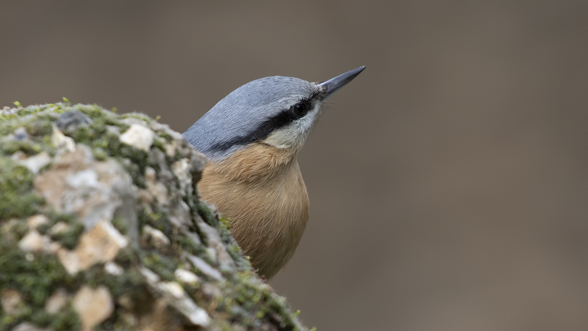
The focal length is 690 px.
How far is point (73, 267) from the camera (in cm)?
13.1
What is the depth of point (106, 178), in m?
0.136
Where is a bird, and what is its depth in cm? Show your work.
Location: (262, 163)
Edge pixels: (259, 274), (273, 76)
Size in pixels = sqrt((273 - 259)^2 + (274 - 76)^2) = 198 px
True size: about 6.6 cm
Depth = focal length * true size / size in pixels = 690 * 6.6 / 198 = 23.0 cm
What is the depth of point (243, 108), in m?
0.229
